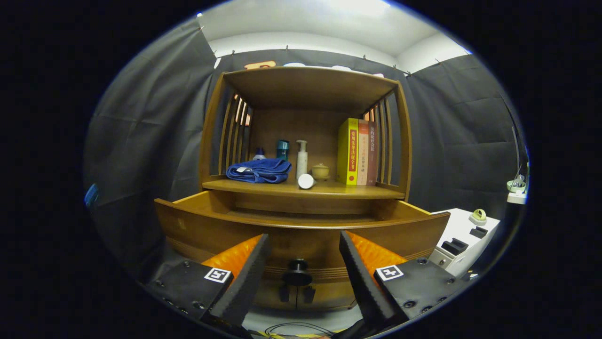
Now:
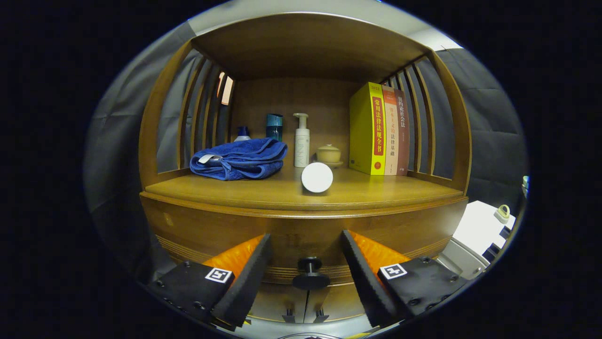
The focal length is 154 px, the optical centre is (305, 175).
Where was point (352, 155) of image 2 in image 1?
[338, 170]
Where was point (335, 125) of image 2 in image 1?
[327, 148]
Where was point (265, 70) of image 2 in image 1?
[275, 103]
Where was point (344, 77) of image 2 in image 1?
[334, 110]
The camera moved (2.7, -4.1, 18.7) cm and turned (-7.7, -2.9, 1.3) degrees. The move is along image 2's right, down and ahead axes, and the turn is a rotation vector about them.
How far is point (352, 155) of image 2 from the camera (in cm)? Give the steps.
Match in image 1: (338, 170)
Lens distortion: small
With the camera's turn undone = (338, 170) rotated by (7.7, 2.9, -1.3) degrees = (346, 148)
Shift in y = 148 - 155 = -7 px, too small to triangulate
Depth ≈ 52.2 cm
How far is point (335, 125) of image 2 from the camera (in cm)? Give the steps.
Match in image 1: (327, 148)
Lens distortion: too large to triangulate
Depth ≈ 54.8 cm
